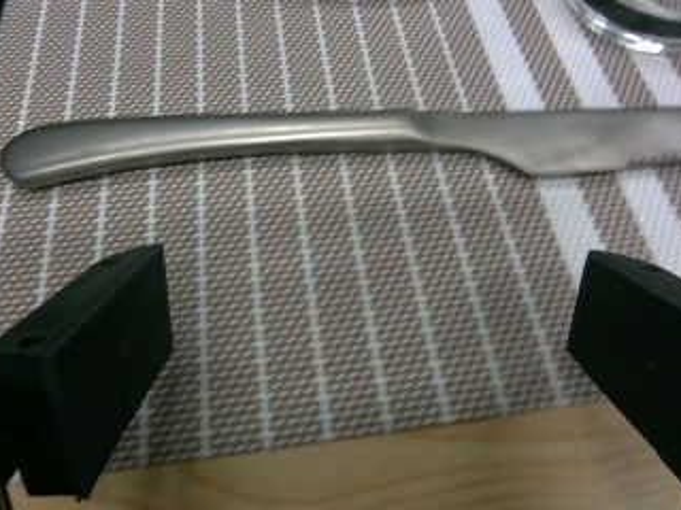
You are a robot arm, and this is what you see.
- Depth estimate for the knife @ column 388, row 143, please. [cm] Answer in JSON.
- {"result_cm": 12.3}
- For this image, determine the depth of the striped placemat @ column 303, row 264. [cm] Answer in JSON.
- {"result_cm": 11.2}
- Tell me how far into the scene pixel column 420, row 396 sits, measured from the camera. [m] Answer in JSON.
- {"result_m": 0.100}
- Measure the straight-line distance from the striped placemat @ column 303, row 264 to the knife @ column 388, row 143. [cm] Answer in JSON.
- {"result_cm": 4.1}
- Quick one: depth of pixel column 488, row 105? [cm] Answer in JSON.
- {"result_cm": 13.5}
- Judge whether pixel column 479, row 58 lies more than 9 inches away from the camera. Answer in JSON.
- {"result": false}
